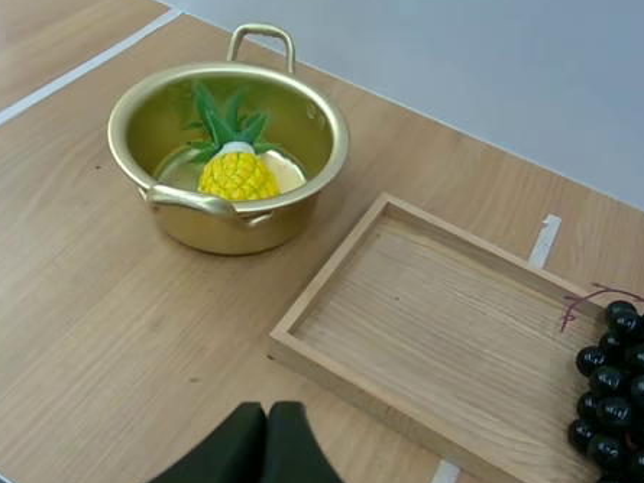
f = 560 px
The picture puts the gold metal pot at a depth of four hundred sixteen millimetres.
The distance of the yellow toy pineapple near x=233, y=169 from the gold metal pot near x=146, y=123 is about eighty-six millimetres.
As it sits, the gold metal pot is ninety millimetres tall.
